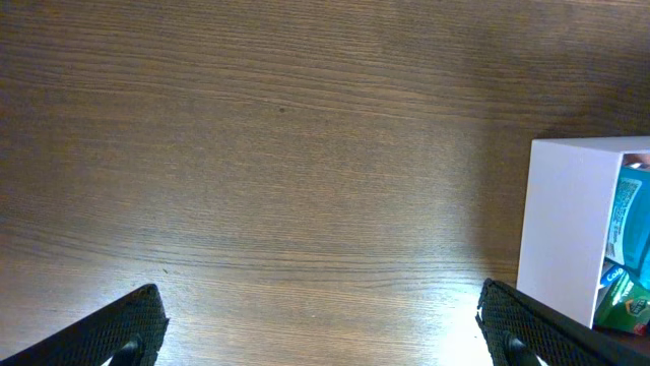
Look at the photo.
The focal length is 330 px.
I need to line up with the blue bottle. How far sideways, in centimetres? Answer in JSON. Count right as positive.
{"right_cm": 20}
I need to line up with the green soap bar. How far sideways, in centimetres? Answer in JSON. Use signs: + is right.
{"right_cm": 27}
depth of the blue bottle
Report lengths in centimetres. Answer in JSON.
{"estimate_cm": 21}
How big a vertical shift, in the gripper's own frame, aims the gripper at the green soap bar, in centimetres? Answer in JSON. Count up as positive.
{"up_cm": -16}
What is the projected distance from the fingertips to the green soap bar along the approach direction, in centimetres? Answer in JSON.
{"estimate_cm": 15}
